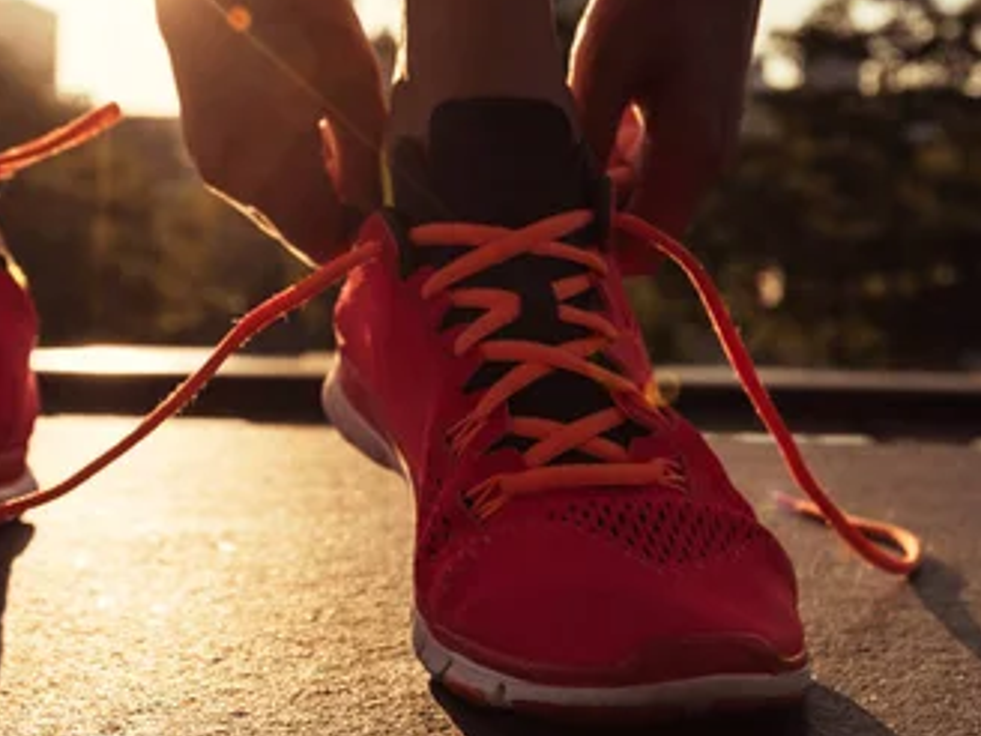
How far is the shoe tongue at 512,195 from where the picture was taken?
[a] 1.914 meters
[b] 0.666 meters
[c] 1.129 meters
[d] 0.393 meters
[b] 0.666 meters
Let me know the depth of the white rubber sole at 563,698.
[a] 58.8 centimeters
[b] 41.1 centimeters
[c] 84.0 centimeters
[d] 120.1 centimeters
[a] 58.8 centimeters
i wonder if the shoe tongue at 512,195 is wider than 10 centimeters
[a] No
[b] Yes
[a] No
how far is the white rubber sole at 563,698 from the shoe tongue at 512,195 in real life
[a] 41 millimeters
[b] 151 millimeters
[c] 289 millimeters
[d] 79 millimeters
[b] 151 millimeters
